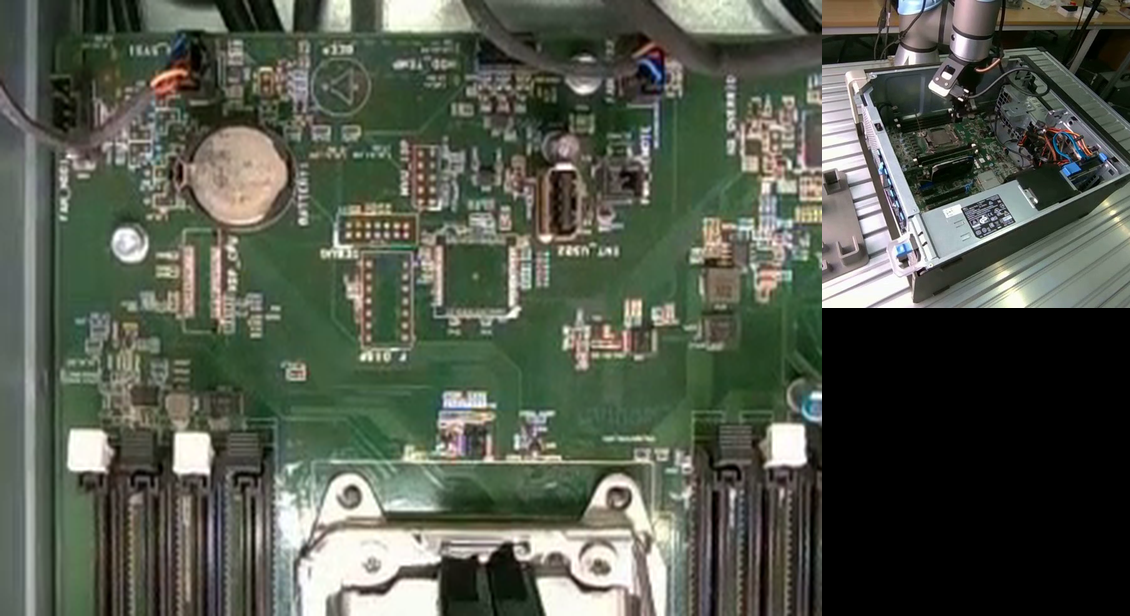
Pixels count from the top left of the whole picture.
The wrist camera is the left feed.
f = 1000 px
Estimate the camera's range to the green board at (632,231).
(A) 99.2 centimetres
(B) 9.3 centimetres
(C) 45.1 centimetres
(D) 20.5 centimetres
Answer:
D
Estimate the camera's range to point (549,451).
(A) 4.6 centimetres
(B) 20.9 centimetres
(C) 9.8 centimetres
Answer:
B
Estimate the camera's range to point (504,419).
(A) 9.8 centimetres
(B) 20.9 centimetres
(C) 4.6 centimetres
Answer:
B
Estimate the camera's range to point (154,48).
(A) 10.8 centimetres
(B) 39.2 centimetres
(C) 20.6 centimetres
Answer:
C
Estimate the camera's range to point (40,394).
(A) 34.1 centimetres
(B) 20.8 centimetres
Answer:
B
